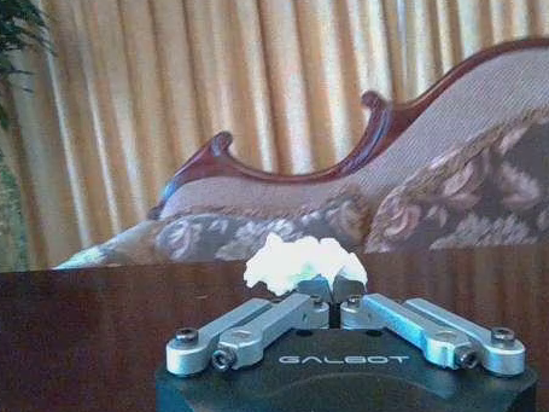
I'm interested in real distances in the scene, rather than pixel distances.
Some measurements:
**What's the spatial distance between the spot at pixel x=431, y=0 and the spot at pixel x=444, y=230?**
1149 mm.

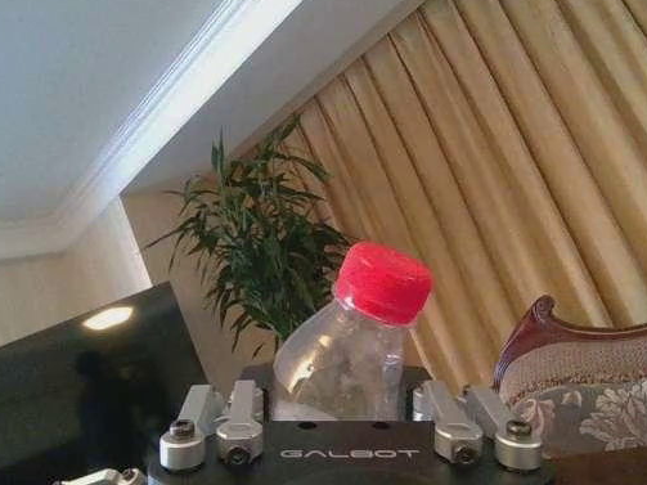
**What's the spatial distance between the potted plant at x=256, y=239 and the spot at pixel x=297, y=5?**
976 mm.

